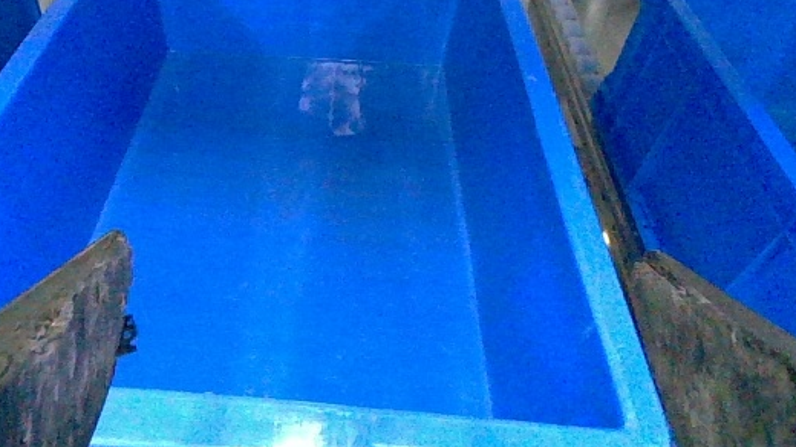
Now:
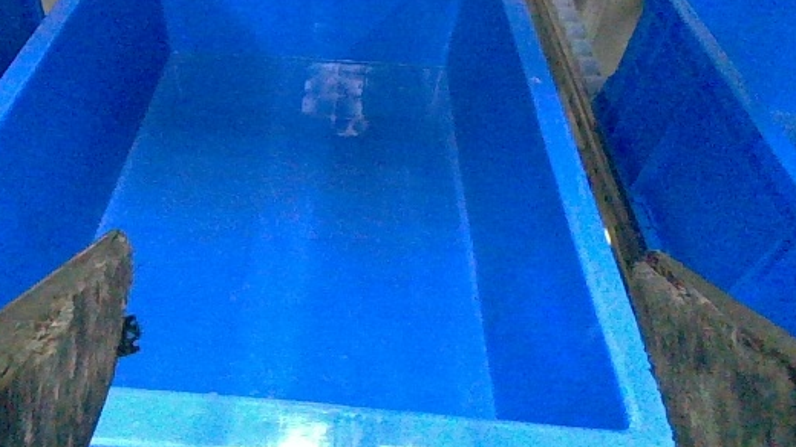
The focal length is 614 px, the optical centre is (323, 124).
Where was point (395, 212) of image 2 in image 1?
[393, 211]
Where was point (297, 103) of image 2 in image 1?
[295, 102]
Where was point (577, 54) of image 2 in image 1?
[575, 52]
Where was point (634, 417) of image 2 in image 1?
[629, 416]
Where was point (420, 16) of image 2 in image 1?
[418, 15]
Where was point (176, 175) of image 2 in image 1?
[174, 174]
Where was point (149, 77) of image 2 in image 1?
[146, 76]
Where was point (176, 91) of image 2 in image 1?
[174, 90]
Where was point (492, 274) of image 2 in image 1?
[489, 273]
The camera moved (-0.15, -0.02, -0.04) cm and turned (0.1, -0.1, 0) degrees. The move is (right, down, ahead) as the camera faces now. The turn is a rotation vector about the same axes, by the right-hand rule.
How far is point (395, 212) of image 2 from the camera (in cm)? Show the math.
In image 1: (393, 211)
Lens distortion: small
Without the rotation = (393, 211) rotated by (-0.1, 0.1, 0) degrees = (394, 212)
Parallax in x = 394 - 395 = -1 px, too small to triangulate
Depth ≈ 52.7 cm
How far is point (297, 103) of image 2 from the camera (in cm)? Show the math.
In image 1: (295, 102)
Lens distortion: small
Without the rotation = (295, 102) rotated by (-0.1, 0.1, 0) degrees = (296, 103)
Parallax in x = 296 - 297 = -1 px, too small to triangulate
Depth ≈ 63.6 cm
